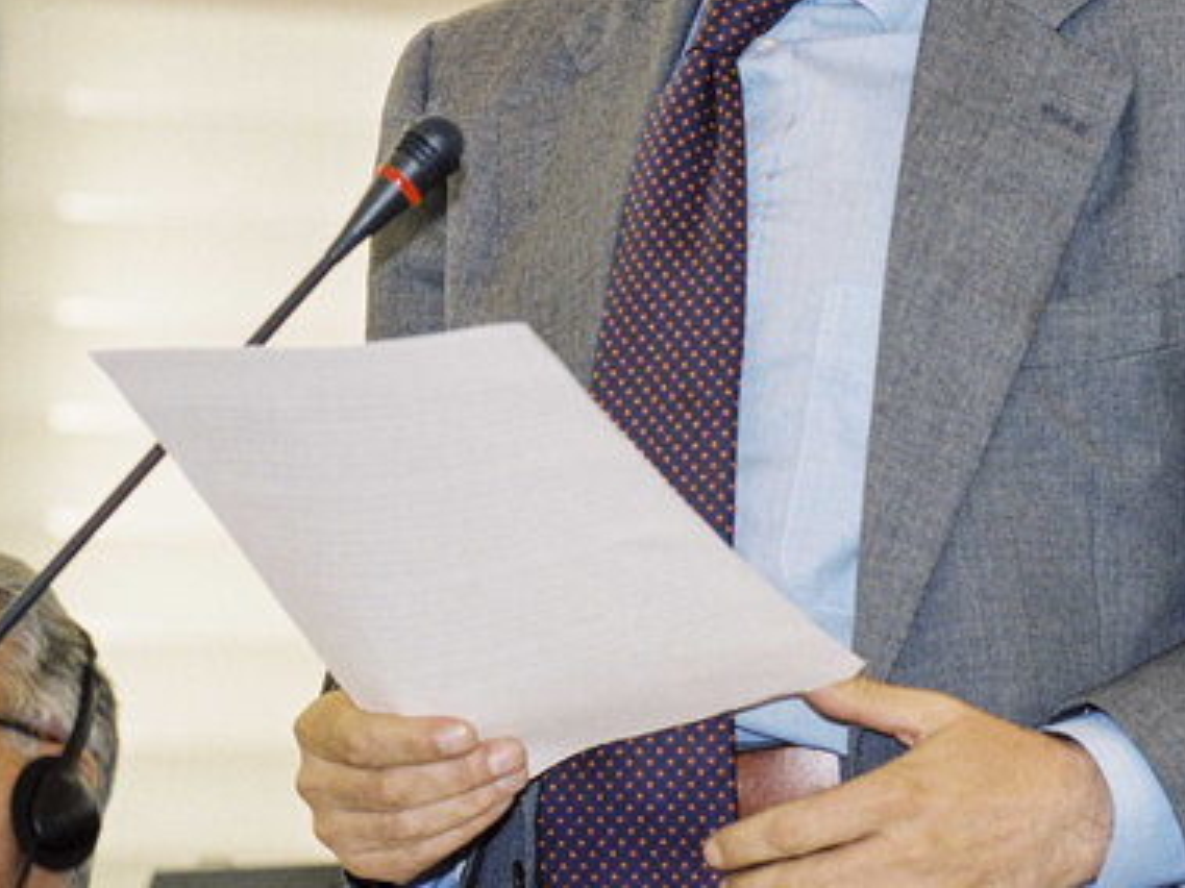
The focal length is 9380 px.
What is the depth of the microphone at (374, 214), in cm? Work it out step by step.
Edge pixels: (440, 118), (262, 347)
Real size parallel to the image plane ≈ 12.2 cm
Size in pixels = √((440 - 262)² + (347 - 118)²) = 290 px
Depth = focal length · real size / size in pixels = 9380 · 12.2 / 290 = 394.6 cm
